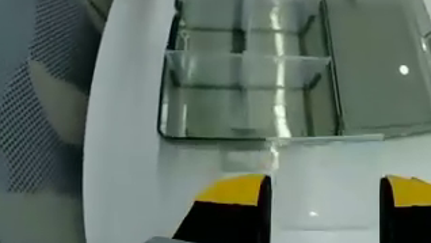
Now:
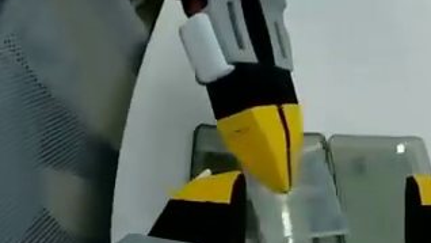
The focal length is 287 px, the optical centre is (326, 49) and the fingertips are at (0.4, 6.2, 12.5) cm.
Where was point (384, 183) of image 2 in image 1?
[378, 22]
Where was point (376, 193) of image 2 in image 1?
[369, 29]
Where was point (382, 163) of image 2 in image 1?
[376, 1]
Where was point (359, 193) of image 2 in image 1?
[351, 25]
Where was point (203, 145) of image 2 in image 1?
out of view
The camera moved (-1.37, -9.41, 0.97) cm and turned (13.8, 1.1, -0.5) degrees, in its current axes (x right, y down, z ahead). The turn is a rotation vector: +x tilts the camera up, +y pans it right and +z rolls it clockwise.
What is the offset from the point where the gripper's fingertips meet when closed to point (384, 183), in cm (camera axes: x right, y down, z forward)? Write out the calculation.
Same point in image 1: (378, 22)
Lens distortion: too large to triangulate
Depth ≈ 25.3 cm
Right of the camera ≈ 5.6 cm
Down from the camera ≈ 13.0 cm
Offset = (right, down, depth) - fingertips = (5.6, 13.0, 25.3) - (0.4, 6.2, 12.5) = (5.2, 6.8, 12.8) cm
Would the fingertips close on that exact spot? no
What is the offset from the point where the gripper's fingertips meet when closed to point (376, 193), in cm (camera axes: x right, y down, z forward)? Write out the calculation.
Same point in image 1: (369, 29)
Lens distortion: too large to triangulate
Depth ≈ 24.4 cm
Right of the camera ≈ 4.7 cm
Down from the camera ≈ 13.6 cm
Offset = (right, down, depth) - fingertips = (4.7, 13.6, 24.4) - (0.4, 6.2, 12.5) = (4.3, 7.4, 11.9) cm
Would the fingertips close on that exact spot? no
